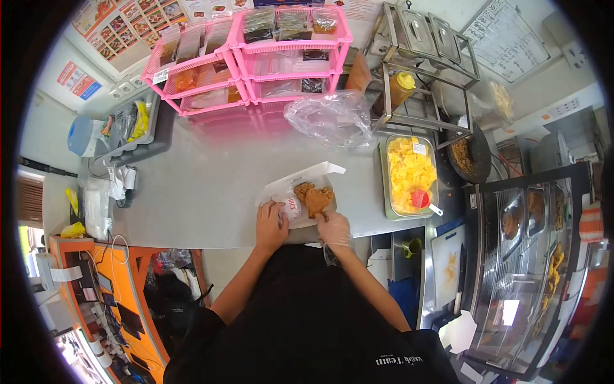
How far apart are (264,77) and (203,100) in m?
0.346

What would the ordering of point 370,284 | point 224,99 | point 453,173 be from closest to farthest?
point 370,284, point 224,99, point 453,173

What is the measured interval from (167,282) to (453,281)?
5.901 feet

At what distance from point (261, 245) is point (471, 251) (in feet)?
2.752

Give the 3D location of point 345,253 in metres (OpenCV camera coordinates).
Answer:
(0.064, 0.145, 0.455)

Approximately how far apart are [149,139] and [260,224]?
0.603m

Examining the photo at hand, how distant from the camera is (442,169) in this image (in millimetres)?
745

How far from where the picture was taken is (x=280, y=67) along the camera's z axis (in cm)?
54.1

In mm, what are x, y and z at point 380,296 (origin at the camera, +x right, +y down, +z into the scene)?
(141, 237, 390)

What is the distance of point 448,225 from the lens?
0.694m

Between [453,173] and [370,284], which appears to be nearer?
[370,284]

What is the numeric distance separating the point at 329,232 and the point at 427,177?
0.429m

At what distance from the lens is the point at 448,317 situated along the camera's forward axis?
638 millimetres

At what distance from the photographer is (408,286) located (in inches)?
40.29

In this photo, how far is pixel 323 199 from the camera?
56.4 centimetres

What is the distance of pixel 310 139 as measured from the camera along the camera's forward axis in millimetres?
672

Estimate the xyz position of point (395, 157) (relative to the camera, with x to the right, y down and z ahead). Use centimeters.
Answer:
(26.3, -12.0, 62.9)

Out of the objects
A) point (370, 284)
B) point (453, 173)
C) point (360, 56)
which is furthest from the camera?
point (453, 173)

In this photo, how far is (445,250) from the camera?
0.676m

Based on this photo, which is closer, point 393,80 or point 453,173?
point 393,80

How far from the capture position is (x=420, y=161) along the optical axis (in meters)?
0.634

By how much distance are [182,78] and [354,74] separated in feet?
2.051
